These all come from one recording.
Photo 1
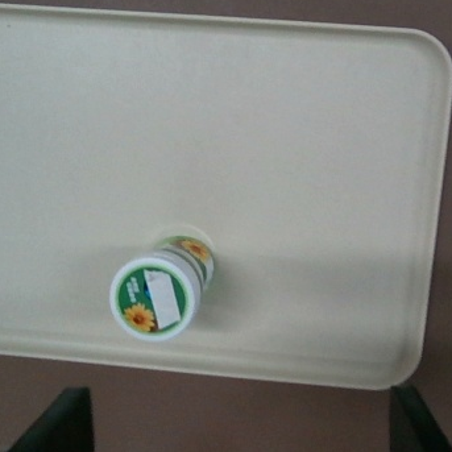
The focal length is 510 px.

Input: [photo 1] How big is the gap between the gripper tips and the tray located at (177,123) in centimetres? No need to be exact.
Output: 26
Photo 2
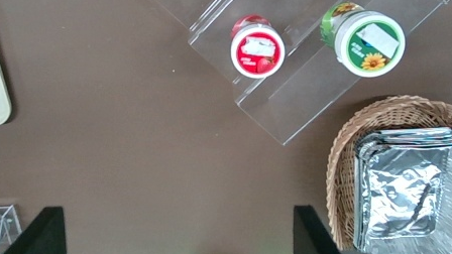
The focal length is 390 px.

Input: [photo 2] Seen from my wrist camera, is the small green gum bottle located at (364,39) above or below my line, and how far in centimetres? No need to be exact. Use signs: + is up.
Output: 6
